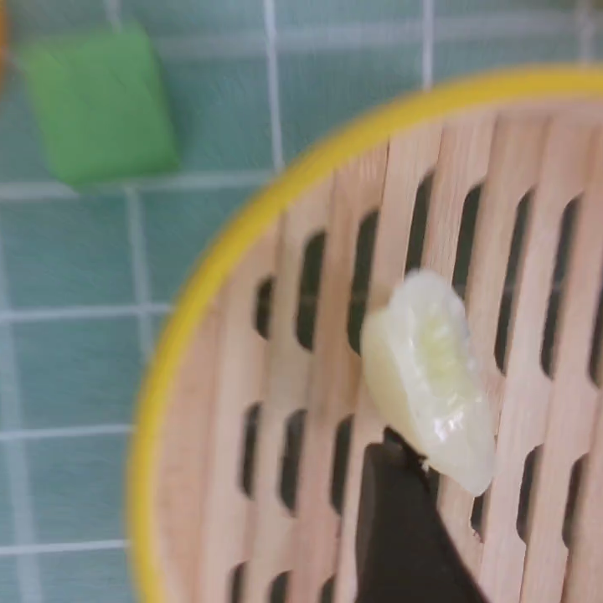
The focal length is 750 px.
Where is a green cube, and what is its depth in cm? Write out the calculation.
Location: (91, 72)
Opposite edges: (38, 120), (164, 92)
Span in pixels = sqrt((164 - 38)**2 + (120 - 92)**2) = 129 px
Real span ~ 4.0 cm
Distance from the camera = focal length * real span / span in pixels = 750 * 4.0 / 129 = 23.3 cm
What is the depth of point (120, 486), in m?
0.278
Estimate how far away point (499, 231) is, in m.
0.242
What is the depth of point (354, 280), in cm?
24.3
